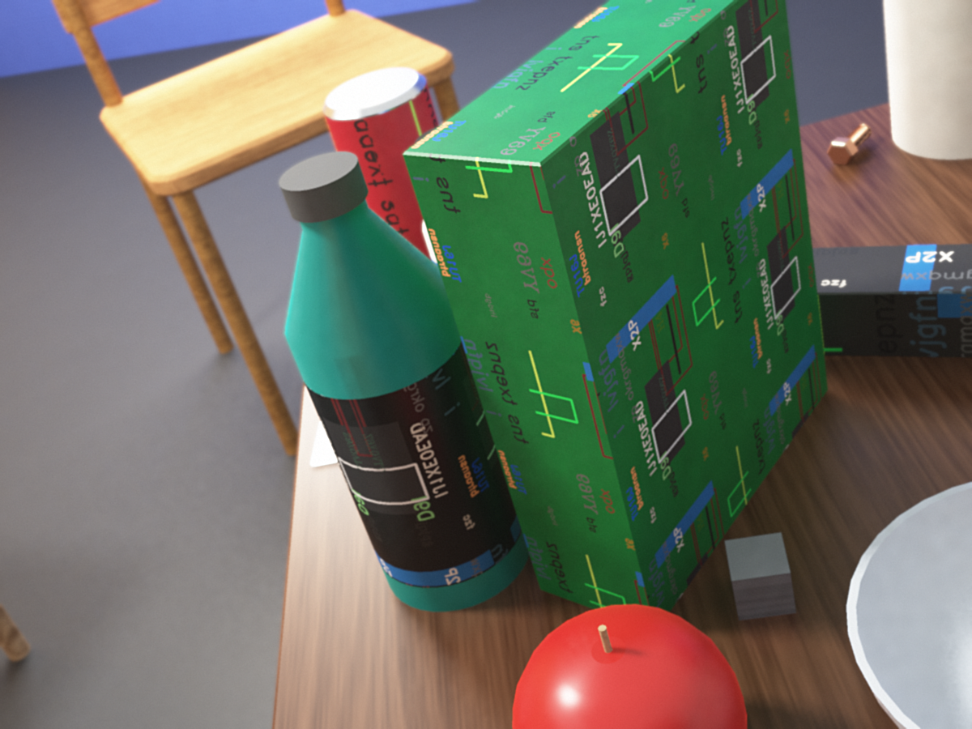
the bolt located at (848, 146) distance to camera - 72.1 cm.
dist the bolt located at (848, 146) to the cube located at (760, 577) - 37.8 cm.
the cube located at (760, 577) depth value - 43.7 cm.
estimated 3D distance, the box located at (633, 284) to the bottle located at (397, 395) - 9.9 cm.
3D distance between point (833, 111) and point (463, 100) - 89.5 cm.
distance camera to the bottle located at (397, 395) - 43.2 cm.
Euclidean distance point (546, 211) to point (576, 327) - 4.3 cm.
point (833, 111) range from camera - 216.3 cm.
